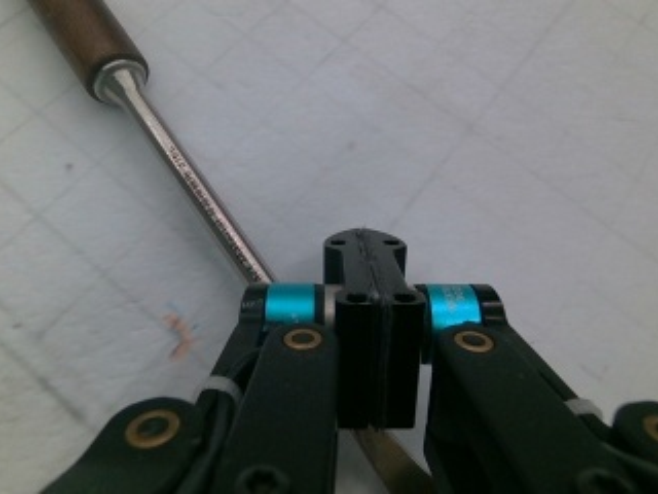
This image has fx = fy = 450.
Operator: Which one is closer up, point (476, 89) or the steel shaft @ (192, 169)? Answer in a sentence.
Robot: The steel shaft @ (192, 169) sits closer.
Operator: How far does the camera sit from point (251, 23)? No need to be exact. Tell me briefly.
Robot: Approximately 14 centimetres.
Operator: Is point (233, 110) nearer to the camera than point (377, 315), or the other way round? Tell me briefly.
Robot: Point (377, 315), it seems.
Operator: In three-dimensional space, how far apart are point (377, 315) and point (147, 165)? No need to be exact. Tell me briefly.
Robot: Approximately 8 centimetres.
